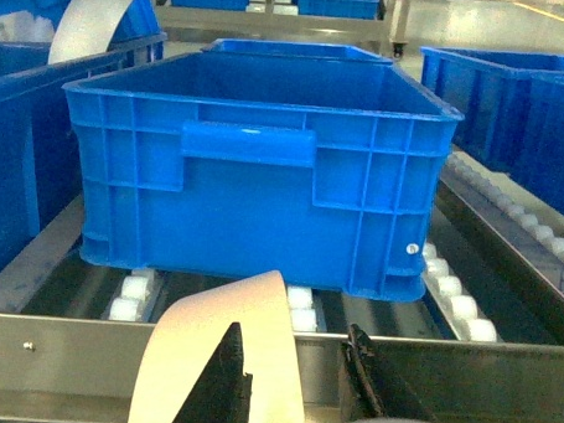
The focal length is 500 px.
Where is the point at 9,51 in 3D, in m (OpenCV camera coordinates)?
(-0.399, -0.235, 0.705)

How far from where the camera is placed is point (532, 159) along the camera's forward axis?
0.779 meters

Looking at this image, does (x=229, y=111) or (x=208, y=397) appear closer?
(x=208, y=397)

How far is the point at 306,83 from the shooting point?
78.7 centimetres

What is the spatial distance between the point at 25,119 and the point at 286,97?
45.9 centimetres

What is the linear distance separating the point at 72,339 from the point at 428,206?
29.0cm

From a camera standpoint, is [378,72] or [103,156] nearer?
[103,156]

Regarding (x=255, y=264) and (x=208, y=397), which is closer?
(x=208, y=397)

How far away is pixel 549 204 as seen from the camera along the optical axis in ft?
2.412

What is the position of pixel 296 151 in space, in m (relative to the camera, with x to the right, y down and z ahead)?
(0.010, -0.044, 0.368)

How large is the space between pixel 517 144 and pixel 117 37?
67.1cm

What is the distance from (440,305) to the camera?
1.535 ft

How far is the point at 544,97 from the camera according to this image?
29.11 inches

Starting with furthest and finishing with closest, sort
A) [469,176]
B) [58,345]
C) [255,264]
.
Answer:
[469,176] → [255,264] → [58,345]

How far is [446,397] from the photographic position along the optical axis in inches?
14.98

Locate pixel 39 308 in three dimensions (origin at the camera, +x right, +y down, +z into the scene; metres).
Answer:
(-0.197, 0.079, 0.392)

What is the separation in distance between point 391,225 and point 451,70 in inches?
29.61

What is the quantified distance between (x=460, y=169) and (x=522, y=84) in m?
0.197

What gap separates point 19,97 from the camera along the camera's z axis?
0.395m

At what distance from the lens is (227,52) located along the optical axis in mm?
774

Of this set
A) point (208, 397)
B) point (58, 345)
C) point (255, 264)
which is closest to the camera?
point (208, 397)

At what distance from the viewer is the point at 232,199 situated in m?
0.409

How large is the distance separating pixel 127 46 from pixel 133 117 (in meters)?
0.428
